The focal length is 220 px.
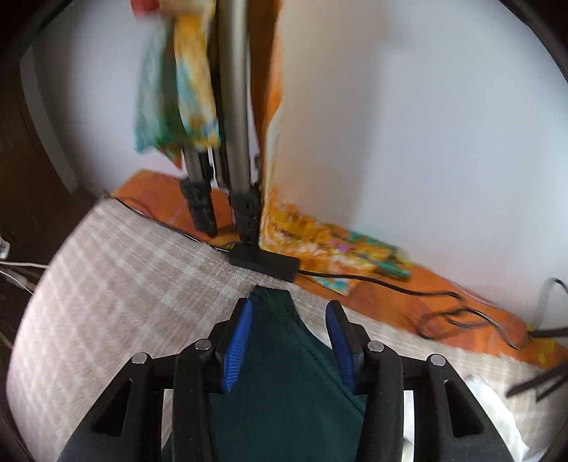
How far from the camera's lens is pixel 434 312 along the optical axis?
0.572 feet

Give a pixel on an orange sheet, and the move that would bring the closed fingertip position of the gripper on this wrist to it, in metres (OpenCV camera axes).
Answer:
(391, 295), offset (0.098, 0.012, 0.057)

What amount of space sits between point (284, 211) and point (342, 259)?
3.20 inches

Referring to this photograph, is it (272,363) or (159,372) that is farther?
(272,363)

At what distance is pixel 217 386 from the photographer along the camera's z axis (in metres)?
0.06

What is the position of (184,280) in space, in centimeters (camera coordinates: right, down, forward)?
(-10.1, 3.6, 19.9)

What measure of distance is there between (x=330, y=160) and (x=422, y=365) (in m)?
0.19

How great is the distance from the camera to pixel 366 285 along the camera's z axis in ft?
0.63

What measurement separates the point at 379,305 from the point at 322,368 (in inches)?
3.00

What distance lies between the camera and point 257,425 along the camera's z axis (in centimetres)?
11.9

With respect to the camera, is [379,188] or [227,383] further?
[379,188]

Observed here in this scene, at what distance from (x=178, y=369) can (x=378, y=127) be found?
8.26 inches

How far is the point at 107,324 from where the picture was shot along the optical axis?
6.37 inches

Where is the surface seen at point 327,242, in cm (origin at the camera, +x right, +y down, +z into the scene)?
(4.2, -0.2, 21.8)

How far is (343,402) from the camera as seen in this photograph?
0.13 m

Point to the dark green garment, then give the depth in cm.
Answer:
(284,373), 14.7 cm

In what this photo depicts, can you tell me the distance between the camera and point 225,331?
8.6cm

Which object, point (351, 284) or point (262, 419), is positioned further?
point (351, 284)

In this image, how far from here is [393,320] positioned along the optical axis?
172 millimetres
